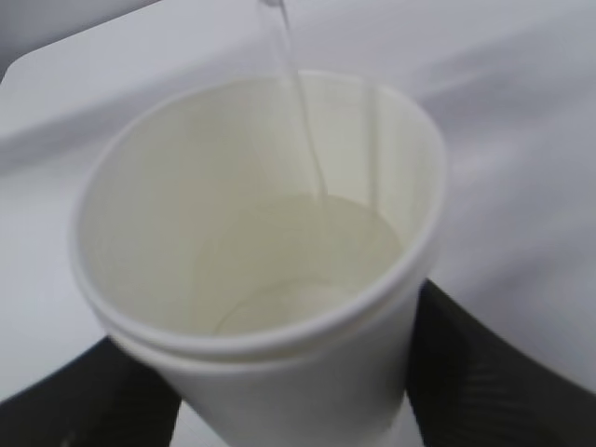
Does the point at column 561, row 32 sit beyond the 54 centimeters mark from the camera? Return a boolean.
False
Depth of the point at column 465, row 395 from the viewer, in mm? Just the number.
85
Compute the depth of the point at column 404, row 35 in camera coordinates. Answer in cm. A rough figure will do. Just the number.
38
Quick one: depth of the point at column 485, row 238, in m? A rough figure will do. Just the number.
0.22
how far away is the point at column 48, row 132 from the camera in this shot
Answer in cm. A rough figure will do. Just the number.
44
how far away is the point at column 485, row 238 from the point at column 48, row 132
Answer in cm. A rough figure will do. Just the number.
40
